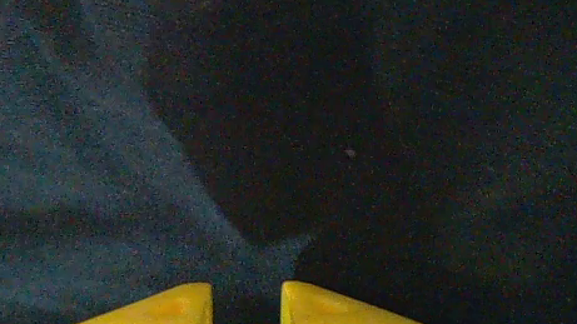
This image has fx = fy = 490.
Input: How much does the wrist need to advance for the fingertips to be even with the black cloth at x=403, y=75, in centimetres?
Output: 1 centimetre
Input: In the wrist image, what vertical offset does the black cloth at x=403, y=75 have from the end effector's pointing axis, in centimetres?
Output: Up: 4 centimetres
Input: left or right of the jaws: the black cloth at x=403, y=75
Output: Right
